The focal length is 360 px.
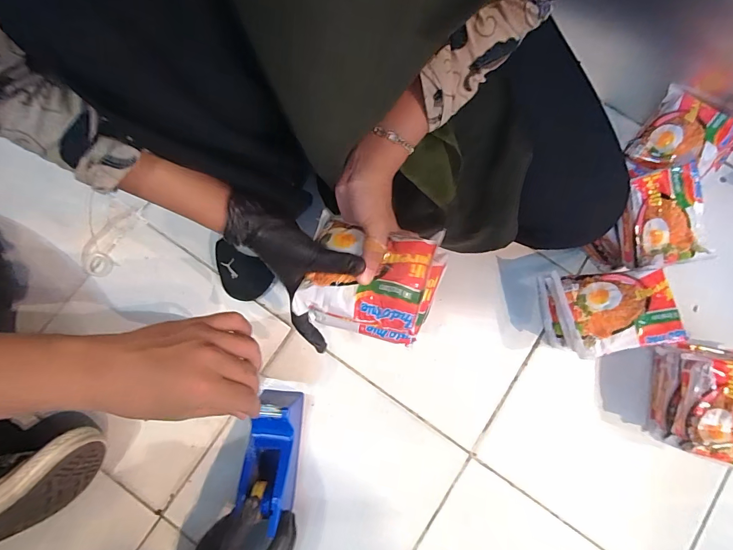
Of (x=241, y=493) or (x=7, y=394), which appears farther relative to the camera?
(x=241, y=493)

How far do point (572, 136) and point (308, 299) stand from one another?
1.189 feet

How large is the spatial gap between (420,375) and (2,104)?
0.499m

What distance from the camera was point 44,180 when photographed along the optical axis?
1.899 ft

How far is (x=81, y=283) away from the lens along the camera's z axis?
0.550 meters

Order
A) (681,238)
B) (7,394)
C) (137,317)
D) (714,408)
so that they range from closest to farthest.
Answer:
1. (7,394)
2. (714,408)
3. (681,238)
4. (137,317)

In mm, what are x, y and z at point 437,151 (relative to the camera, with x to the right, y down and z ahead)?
(77, -134, 392)

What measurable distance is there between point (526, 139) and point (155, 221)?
20.89 inches

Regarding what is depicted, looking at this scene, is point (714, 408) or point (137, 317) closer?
point (714, 408)

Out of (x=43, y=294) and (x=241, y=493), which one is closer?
(x=241, y=493)

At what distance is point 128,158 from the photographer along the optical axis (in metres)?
0.281

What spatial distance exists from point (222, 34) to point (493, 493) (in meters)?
0.568

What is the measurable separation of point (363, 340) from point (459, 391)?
153mm

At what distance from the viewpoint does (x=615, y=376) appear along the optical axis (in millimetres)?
519

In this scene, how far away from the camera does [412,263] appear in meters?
0.342

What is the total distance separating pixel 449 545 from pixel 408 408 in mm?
179

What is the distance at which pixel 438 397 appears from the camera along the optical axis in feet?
1.680

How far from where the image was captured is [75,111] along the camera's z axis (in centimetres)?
26.6

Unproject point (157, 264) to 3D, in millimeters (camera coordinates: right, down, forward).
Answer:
(-320, -17, 553)

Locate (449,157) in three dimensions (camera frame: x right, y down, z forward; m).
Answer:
(0.092, -0.128, 0.396)

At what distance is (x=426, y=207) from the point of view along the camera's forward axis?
1.486ft

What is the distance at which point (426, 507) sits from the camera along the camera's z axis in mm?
488

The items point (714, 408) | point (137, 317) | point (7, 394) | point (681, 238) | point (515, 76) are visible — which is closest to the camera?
point (7, 394)
